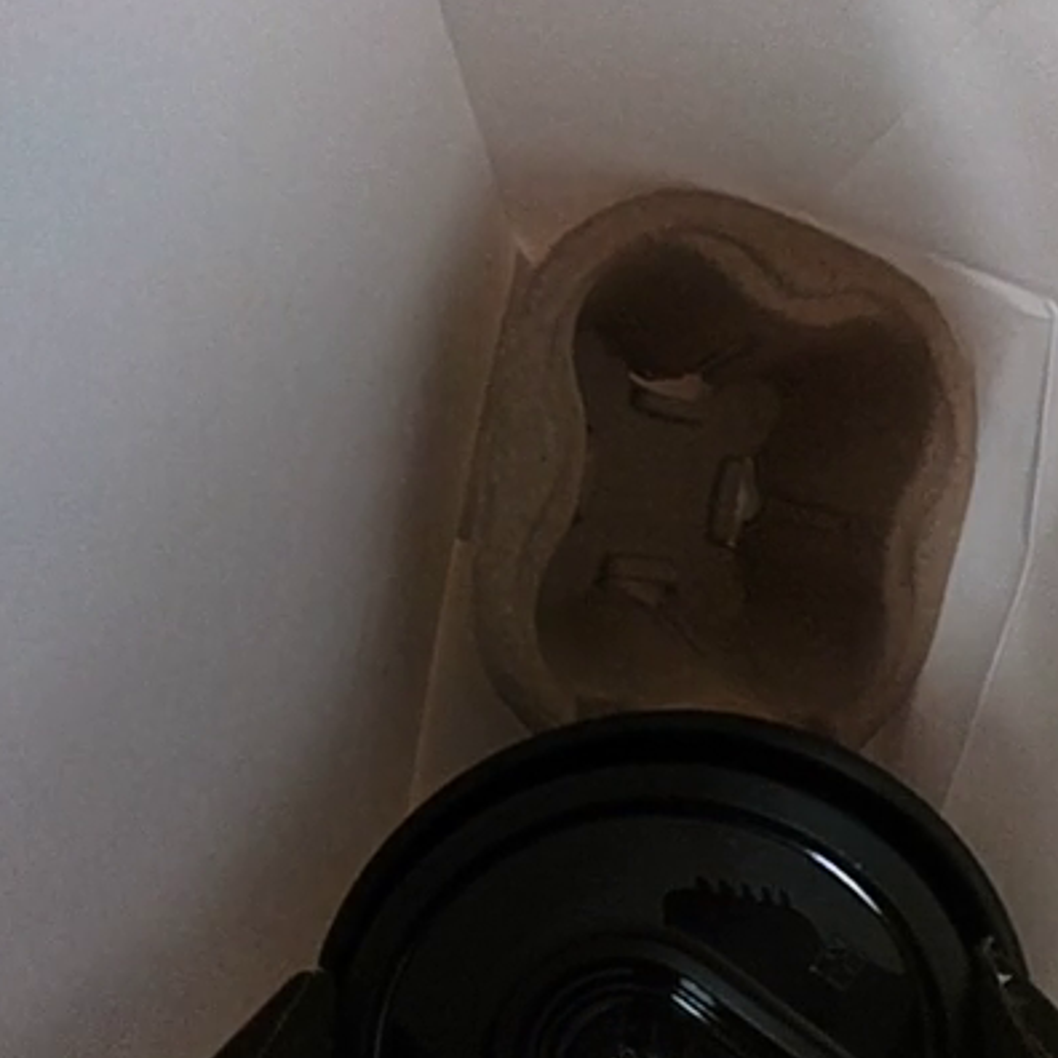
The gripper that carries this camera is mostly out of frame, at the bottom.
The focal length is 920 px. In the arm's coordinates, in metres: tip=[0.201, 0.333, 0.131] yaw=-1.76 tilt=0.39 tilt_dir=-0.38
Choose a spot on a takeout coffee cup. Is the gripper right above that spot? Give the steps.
Takeout coffee cup: at (669, 995)
Spot straight below the gripper: (643, 1024)
Error right in the picture: about 0.002 m
Error up in the picture: about 0.013 m
Picture right, in the arm's axes = (cos(yaw), sin(yaw)) = (cos(-1.76), sin(-1.76)) = (-0.188, -0.982)
Picture up, in the arm's axes = (-sin(yaw), cos(yaw)) = (0.982, -0.188)
Move = error right * picture right + error up * picture up = 0.002 * (-0.188, -0.982) + 0.013 * (0.982, -0.188) = (0.012, -0.004) m
Target = tip + move = (0.201, 0.333) + (0.012, -0.004) = (0.213, 0.329) m
Length of the move = sqrt(0.012^2 + (-0.004)^2) = 0.013 m
Lined up (within 0.02 m)? 0.013 < 0.02, so yes
